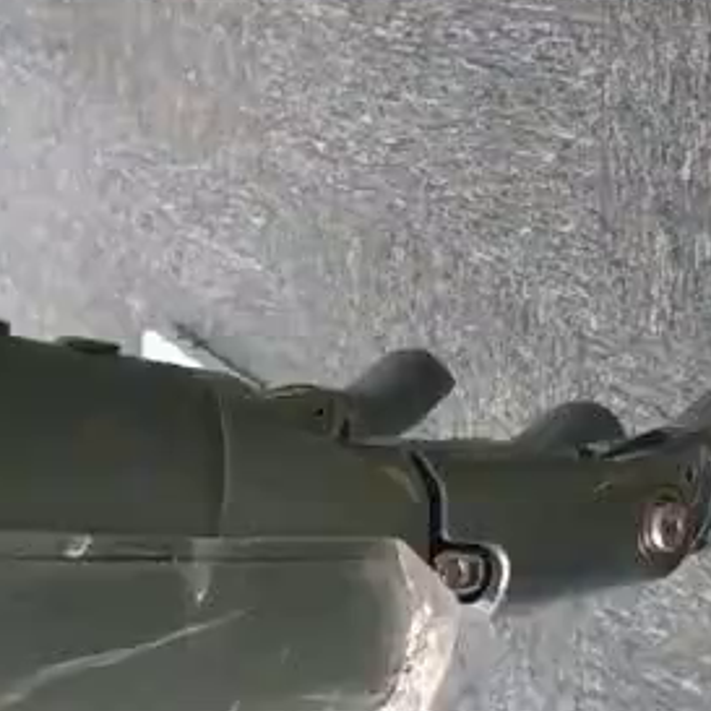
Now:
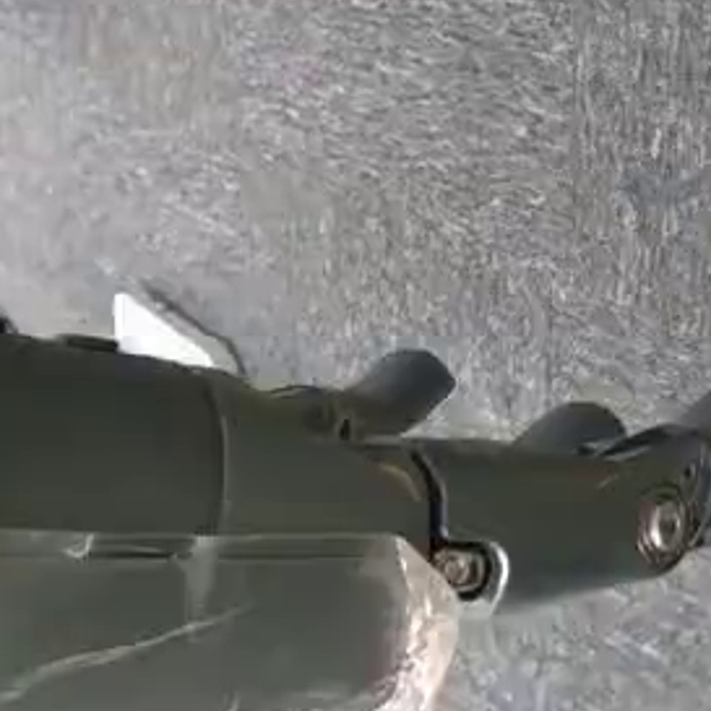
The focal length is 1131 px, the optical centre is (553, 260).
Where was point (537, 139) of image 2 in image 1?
[566, 164]
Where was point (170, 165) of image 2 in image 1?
[197, 201]
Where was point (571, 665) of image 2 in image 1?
[609, 702]
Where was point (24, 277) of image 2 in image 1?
[53, 316]
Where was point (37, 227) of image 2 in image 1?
[66, 267]
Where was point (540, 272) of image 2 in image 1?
[571, 300]
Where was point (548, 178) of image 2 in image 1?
[577, 204]
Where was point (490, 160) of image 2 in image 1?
[519, 187]
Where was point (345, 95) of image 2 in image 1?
[371, 125]
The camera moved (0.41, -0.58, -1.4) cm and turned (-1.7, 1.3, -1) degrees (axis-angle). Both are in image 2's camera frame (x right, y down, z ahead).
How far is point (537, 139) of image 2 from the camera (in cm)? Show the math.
Same point in image 1: (566, 164)
Lens distortion: small
Without the rotation = (566, 164) rotated by (1.7, -1.3, 1) degrees = (542, 130)
Parallax in y = 130 - 139 = -9 px, too small to triangulate
Depth by eye ~ 92.4 cm
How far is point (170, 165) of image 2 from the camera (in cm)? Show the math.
Same point in image 1: (197, 201)
Lens distortion: small
Without the rotation = (197, 201) rotated by (1.7, -1.3, 1) degrees = (169, 160)
Parallax in y = 160 - 165 = -5 px, too small to triangulate
Depth by eye ~ 140.6 cm
